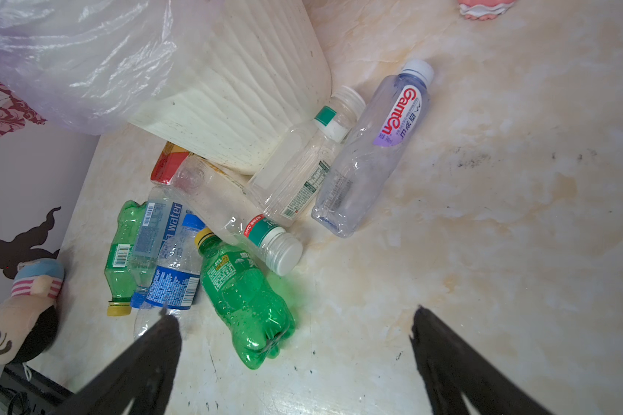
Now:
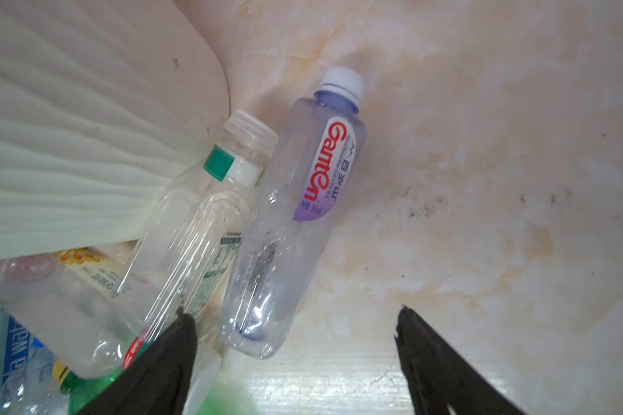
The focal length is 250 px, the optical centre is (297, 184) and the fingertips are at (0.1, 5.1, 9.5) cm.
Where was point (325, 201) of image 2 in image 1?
[395, 136]
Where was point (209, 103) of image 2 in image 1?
[321, 85]
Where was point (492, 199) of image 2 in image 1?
[528, 156]
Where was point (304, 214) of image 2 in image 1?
[380, 141]
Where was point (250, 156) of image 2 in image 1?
[346, 114]
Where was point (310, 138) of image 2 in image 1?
[390, 97]
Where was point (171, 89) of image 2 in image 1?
[306, 67]
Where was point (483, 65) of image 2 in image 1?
[530, 66]
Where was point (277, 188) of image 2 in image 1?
[363, 128]
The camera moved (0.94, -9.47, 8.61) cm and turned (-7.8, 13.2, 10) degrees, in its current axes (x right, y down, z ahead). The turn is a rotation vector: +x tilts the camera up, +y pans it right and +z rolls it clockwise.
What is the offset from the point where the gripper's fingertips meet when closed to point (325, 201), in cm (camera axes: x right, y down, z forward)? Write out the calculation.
Same point in image 1: (395, 136)
Lens distortion: small
Without the rotation = (395, 136) rotated by (7.8, -13.2, -10) degrees = (323, 92)
Disparity in y = 92 - 201 = -109 px
Pixels from centre = 92 - 184 = -92 px
Depth = (focal length × move down - pixels from centre × move ahead) / disparity = (250 × (-9.47) - (-92) × 8.61) / (-109) = (-2367.5 - (-792.12)) / (-109) = -1575.38 / (-109) = 14.5 cm
Right of the camera = (x - centre x) × depth / focal length = (325 - 297) × 14.5 / 250 = 1.6 cm
Down from the camera = (y - centre y) × depth / focal length = (201 - 184) × 14.5 / 250 = 1.0 cm
From the fingertips = (right, down, depth) - fingertips = (1.6, 1.0, 14.5) - (0.1, 5.1, 9.5) = (1.5, -4.1, 5.0) cm
Between the fingers? no
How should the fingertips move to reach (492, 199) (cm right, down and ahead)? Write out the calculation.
Same point in image 1: (528, 156)
Lens distortion: small
Without the rotation = (528, 156) rotated by (7.8, -13.2, -10) degrees = (434, 98)
Disparity in y = 98 - 199 = -101 px
Pixels from centre = 98 - 184 = -86 px
Depth = (focal length × move down - pixels from centre × move ahead) / disparity = (250 × (-9.47) - (-86) × 8.61) / (-101) = (-2367.5 - (-740.46)) / (-101) = -1627.04 / (-101) = 16.1 cm
Right of the camera = (x - centre x) × depth / focal length = (492 - 297) × 16.1 / 250 = 12.6 cm
Down from the camera = (y - centre y) × depth / focal length = (199 - 184) × 16.1 / 250 = 1.0 cm
From the fingertips = (right, down, depth) - fingertips = (12.6, 1.0, 16.1) - (0.1, 5.1, 9.5) = (12.5, -4.1, 6.6) cm
Between the fingers? no
